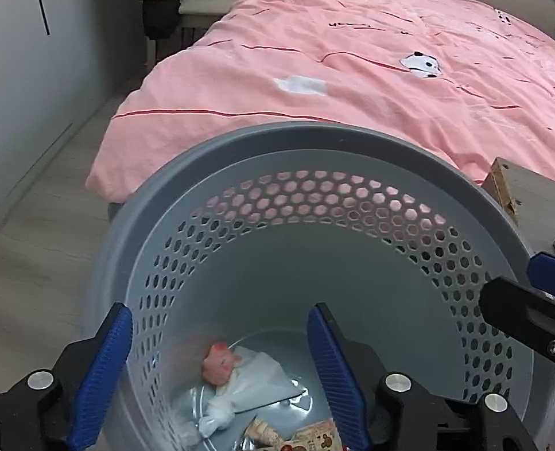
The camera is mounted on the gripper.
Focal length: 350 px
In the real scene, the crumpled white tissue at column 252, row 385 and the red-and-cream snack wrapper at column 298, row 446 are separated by 87 mm, point to point.
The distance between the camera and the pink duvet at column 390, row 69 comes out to 559 mm.
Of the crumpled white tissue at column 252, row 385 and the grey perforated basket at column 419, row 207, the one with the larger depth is the crumpled white tissue.
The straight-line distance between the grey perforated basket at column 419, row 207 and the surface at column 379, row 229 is 43 mm.
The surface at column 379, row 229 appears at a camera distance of 285 mm.
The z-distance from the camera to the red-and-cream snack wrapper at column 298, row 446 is 296 mm.
